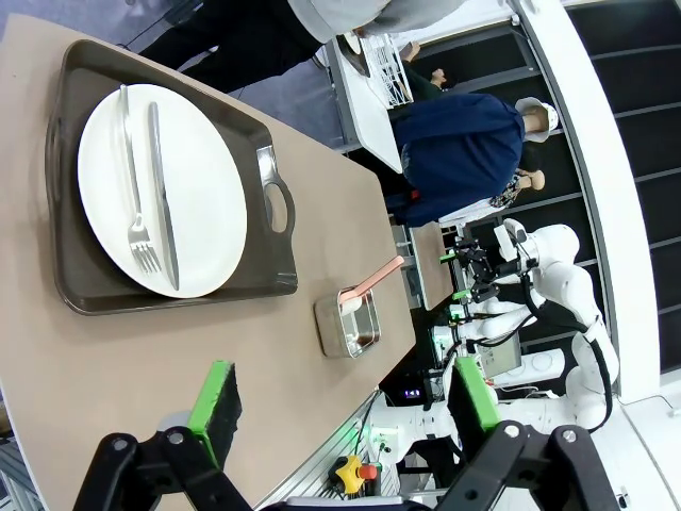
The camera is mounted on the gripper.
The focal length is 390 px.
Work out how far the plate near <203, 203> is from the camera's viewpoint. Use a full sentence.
In this image, the depth of the plate near <203, 203> is roughly 0.46 m.

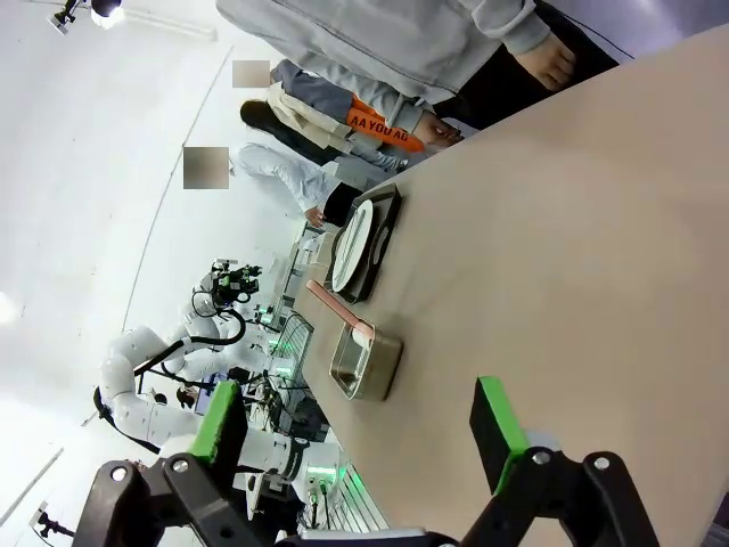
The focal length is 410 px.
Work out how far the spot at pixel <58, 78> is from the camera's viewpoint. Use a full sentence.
In this image, the depth of the spot at pixel <58, 78> is roughly 3.20 m.

